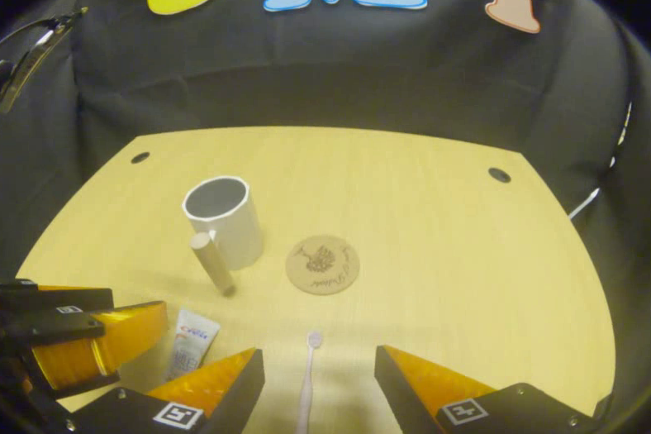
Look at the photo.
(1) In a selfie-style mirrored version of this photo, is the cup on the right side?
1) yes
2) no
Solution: 1) yes
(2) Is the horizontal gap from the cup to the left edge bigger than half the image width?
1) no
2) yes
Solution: 1) no
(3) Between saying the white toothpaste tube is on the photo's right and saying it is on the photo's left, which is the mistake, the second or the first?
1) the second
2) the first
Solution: 2) the first
